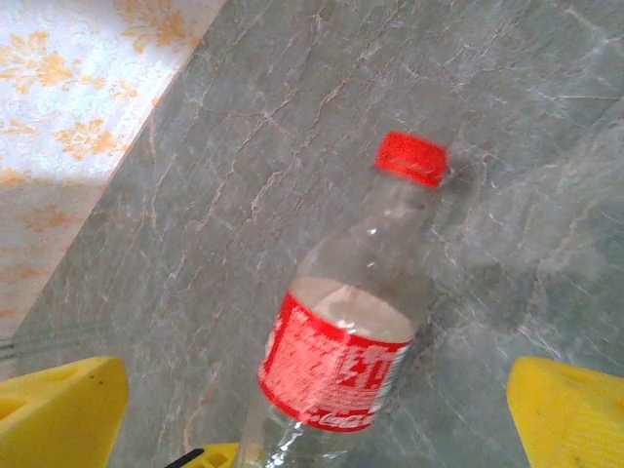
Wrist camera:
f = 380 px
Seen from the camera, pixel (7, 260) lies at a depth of 48.2 centimetres.
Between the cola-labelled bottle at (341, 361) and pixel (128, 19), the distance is 28.7 centimetres.
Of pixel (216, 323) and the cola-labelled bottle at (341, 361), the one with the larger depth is pixel (216, 323).
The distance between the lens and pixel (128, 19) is 28.0 centimetres.
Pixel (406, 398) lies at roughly 20.0 centimetres from the camera.
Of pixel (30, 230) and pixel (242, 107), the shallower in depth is pixel (242, 107).
